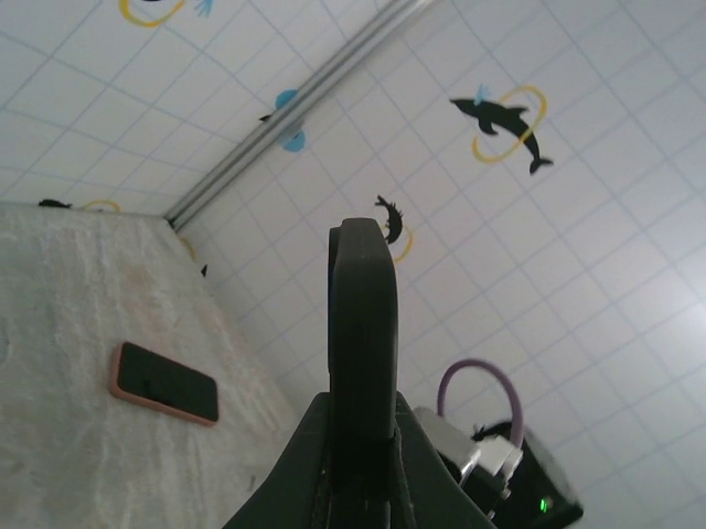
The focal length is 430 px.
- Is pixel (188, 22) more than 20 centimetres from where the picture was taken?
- Yes
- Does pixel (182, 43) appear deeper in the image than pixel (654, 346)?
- No
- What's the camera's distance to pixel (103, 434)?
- ~42.9 centimetres
